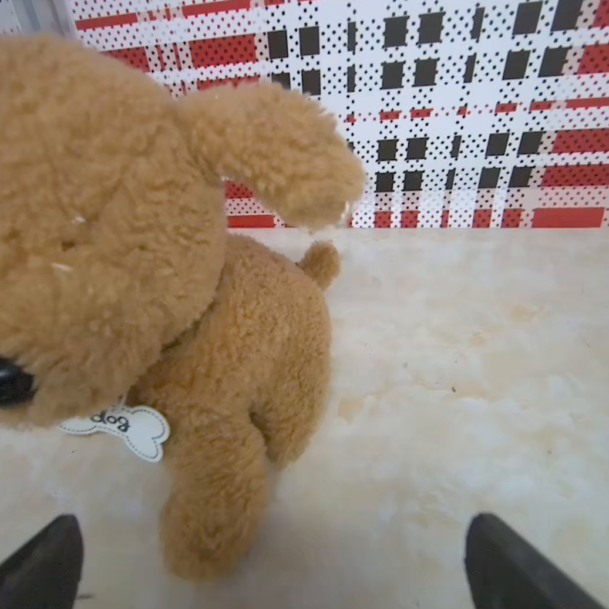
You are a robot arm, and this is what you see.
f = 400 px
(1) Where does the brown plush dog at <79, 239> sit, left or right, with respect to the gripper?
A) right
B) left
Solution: B)
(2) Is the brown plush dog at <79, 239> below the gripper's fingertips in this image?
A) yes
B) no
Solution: B)
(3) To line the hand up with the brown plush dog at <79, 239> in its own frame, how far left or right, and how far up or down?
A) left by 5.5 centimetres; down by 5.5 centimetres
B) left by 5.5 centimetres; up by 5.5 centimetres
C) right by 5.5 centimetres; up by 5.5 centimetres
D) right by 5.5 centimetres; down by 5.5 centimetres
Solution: B)
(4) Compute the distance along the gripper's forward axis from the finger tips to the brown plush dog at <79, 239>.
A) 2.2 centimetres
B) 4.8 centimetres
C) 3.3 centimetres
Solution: B)
